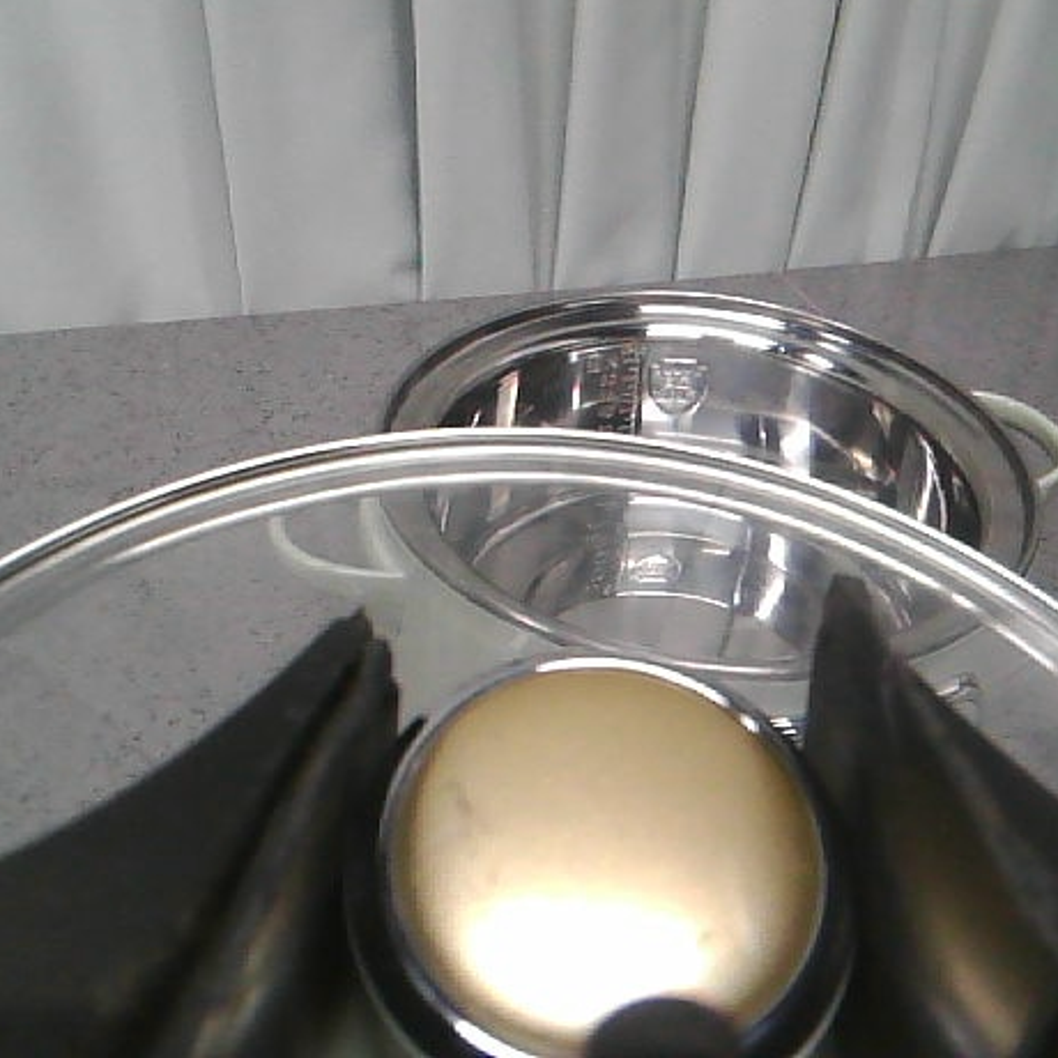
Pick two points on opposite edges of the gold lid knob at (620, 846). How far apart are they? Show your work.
True span ~ 3.7 cm
Edge pixels: (389, 884), (814, 816)
Span in the image = sqrt((814 - 389)**2 + (884 - 816)**2) = 430 px
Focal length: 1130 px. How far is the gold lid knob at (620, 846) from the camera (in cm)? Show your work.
Distance = focal length * true span / span in the image = 1130 * 3.7 / 430 = 9.7 cm
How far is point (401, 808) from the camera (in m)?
0.096
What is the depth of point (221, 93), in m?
0.651
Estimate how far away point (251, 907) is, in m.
0.078
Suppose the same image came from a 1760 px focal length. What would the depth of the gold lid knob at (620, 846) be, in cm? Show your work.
Distance = focal length * true span / span in the image = 1760 * 3.7 / 430 = 15.1 cm
